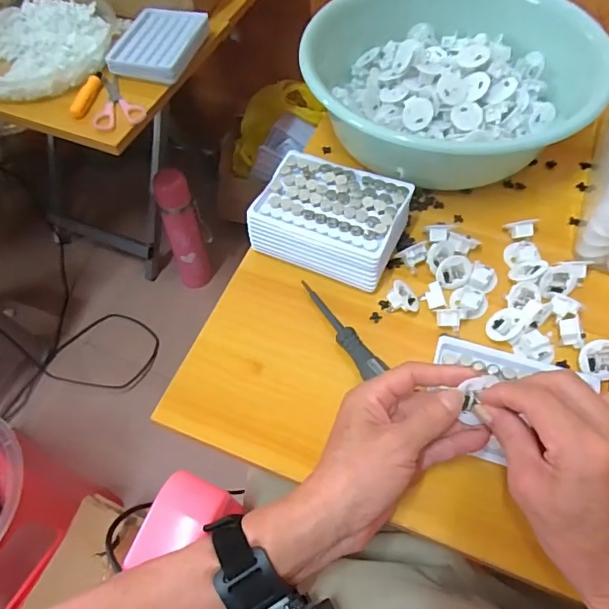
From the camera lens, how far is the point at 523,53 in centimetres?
56.7

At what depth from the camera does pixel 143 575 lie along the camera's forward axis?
0.924 feet

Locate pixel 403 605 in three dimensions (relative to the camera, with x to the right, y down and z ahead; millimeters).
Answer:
(69, 211, 336)

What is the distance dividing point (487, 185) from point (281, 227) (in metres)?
0.229

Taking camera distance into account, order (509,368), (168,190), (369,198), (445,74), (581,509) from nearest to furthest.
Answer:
1. (581,509)
2. (509,368)
3. (369,198)
4. (445,74)
5. (168,190)

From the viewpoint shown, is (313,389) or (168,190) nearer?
(313,389)

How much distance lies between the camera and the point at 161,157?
0.895m

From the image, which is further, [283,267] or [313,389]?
[283,267]

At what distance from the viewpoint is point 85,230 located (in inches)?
39.69

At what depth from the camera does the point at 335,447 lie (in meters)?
0.317

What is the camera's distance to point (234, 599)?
0.279 metres

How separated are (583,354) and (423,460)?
0.559 ft

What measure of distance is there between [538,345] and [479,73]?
289 mm

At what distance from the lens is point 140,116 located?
23.03 inches

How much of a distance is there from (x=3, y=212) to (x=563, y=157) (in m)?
0.867

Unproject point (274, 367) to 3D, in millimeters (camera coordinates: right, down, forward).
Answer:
(-27, 55, 423)

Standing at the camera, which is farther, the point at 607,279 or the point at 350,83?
the point at 350,83

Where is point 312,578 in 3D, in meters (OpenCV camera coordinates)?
(0.006, 0.200, 0.346)

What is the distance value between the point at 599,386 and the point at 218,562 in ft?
1.058

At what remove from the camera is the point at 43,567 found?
61.0 centimetres

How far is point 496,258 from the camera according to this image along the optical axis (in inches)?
18.97

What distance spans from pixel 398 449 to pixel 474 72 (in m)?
0.409

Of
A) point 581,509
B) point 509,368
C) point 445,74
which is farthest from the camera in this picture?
point 445,74
